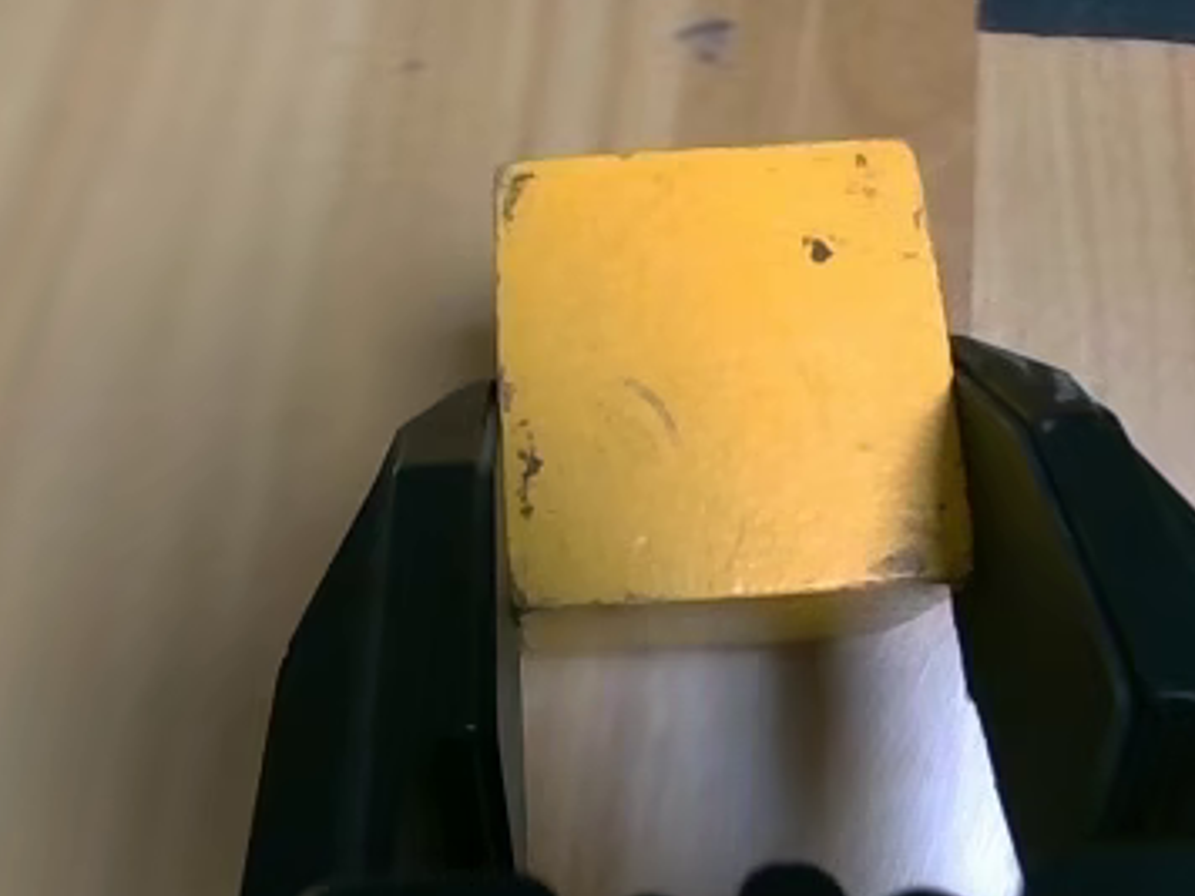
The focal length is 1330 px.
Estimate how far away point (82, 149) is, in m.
0.177
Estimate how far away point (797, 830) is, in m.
0.152
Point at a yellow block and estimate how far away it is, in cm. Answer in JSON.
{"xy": [726, 367], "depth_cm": 11.7}
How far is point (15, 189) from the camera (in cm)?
17.5
